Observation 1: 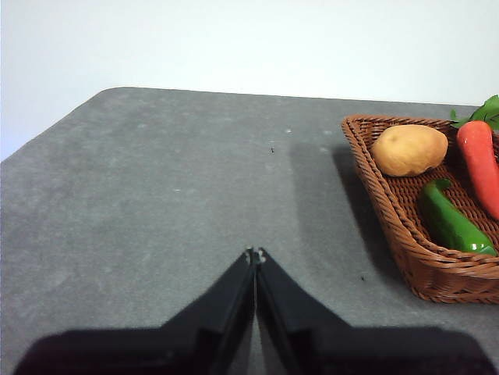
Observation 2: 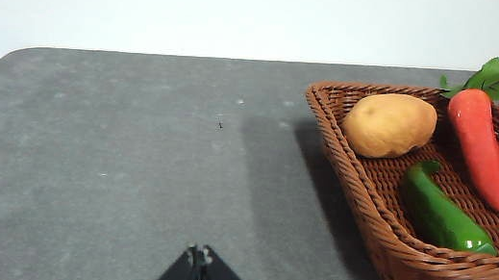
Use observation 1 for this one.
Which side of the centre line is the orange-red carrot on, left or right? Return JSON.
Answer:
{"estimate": "right"}
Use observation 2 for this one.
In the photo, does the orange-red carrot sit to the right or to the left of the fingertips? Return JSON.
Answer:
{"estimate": "right"}
